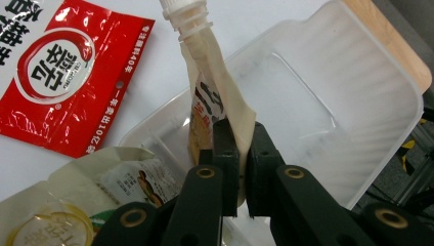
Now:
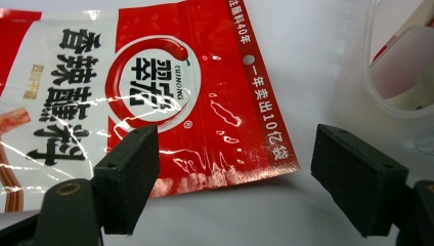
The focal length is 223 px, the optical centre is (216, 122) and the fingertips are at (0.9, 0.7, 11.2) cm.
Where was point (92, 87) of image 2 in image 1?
[13, 52]
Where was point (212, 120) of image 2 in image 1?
[72, 111]
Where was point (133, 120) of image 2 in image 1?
[28, 87]
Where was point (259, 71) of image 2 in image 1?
[119, 96]
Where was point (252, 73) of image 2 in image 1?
[114, 95]
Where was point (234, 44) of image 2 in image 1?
[120, 68]
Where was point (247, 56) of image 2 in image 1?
[120, 81]
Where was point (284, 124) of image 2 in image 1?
[105, 134]
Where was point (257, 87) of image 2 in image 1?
[110, 105]
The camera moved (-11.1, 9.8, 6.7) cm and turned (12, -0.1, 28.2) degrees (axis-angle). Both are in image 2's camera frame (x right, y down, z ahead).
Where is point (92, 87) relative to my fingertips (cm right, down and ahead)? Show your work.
Same point in image 1: (13, 52)
Lens distortion: small
Without the rotation = (13, 52) rotated by (-12, 0.1, -28.2) degrees = (15, 202)
Disparity in y = 202 − 87 = 115 px
Pixels from centre = 202 − 122 = 80 px
Depth = (focal length × move down − pixels from centre × move ahead) / disparity = (223 × 9.8 − 80 × 6.7) / 115 = (2185.4 − 536) / 115 = 1649.4 / 115 = 14.3 cm
Right of the camera = (x − centre x) × depth / focal length = (92 − 216) × 14.3 / 223 = -8.0 cm
Down from the camera = (y − centre y) × depth / focal length = (87 − 122) × 14.3 / 223 = -2.2 cm
Offset = (right, down, depth) − fingertips = (-8.0, -2.2, 14.3) − (0.9, 0.7, 11.2) = (-8.9, -2.9, 3.1) cm
If I closed now, would that point be between the fingertips? no
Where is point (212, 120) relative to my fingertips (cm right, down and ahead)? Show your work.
Same point in image 1: (72, 111)
Lens distortion: small
Without the rotation = (72, 111) rotated by (-12, 0.1, -28.2) degrees = (90, 229)
Disparity in x = 90 − 212 = -122 px
Pixels from centre = 90 − 216 = -126 px
Depth = (focal length × move right − pixels from centre × move ahead) / disparity = (223 × (-11.1) − (-126) × 6.7) / (-122) = (-2475.3 − (-844.2)) / (-122) = -1631.1 / (-122) = 13.4 cm
Right of the camera = (x − centre x) × depth / focal length = (212 − 216) × 13.4 / 223 = -0.2 cm
Down from the camera = (y − centre y) × depth / focal length = (120 − 122) × 13.4 / 223 = -0.1 cm
Offset = (right, down, depth) − fingertips = (-0.2, -0.1, 13.4) − (0.9, 0.7, 11.2) = (-1.1, -0.8, 2.2) cm
If I closed now, would that point be between the fingertips? no
